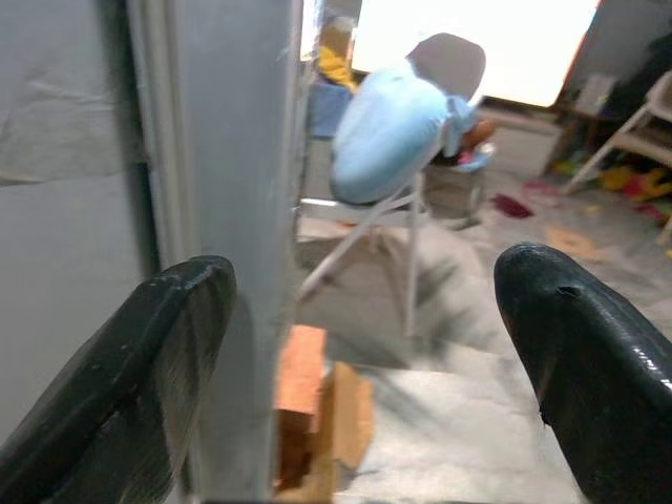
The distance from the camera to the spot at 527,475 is 935 millimetres.
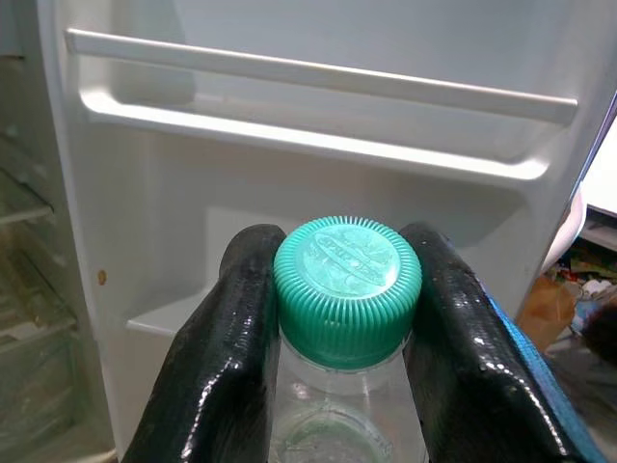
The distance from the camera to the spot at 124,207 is 362 millimetres.
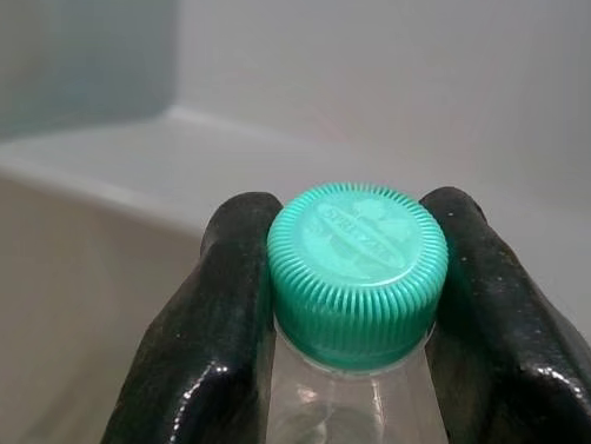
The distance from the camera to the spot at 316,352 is 79 millimetres.
